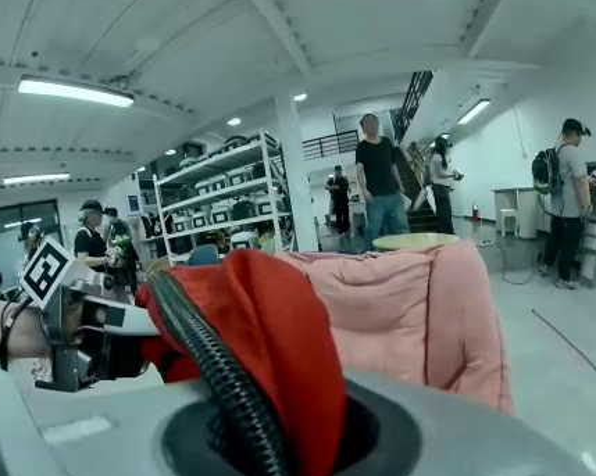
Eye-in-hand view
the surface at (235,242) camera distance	2500 millimeters
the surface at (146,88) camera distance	2031 millimeters
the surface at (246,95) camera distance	2733 millimeters
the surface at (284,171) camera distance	2790 millimeters
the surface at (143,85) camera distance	1963 millimeters
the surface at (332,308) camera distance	608 millimeters
